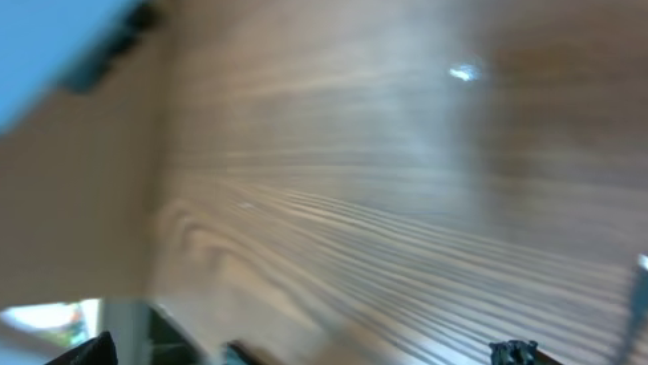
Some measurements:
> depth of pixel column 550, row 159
29.5 cm
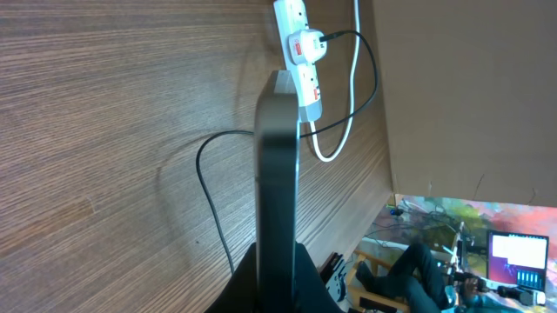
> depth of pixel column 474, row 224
215.0 cm
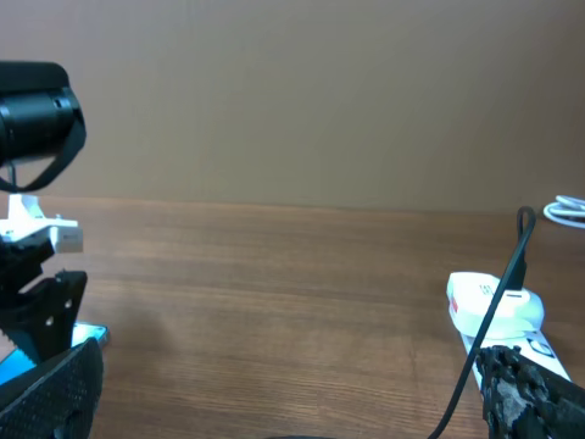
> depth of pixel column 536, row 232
56.2 cm
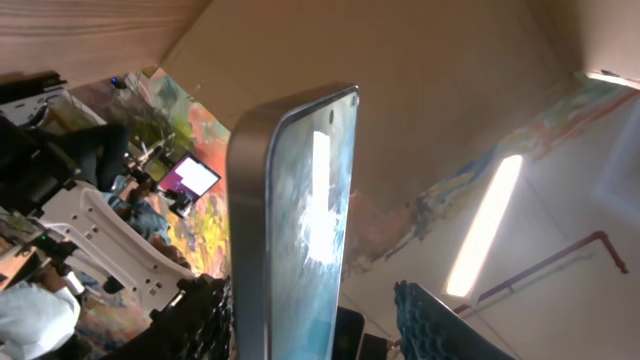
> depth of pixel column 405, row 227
280.9 cm
